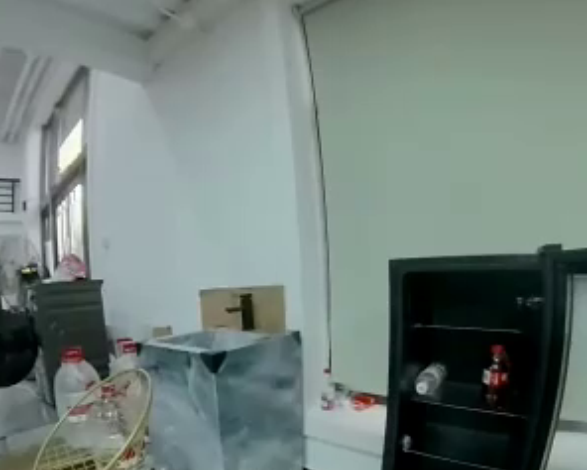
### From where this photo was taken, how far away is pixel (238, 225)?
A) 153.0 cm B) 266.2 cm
A)

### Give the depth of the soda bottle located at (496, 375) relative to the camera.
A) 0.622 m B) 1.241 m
A)

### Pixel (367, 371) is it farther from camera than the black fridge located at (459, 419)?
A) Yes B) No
A)

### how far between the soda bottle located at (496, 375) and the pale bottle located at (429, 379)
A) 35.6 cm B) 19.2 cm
B)

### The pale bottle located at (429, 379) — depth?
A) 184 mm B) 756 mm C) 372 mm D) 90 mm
B)

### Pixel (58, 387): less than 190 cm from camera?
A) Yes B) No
A)

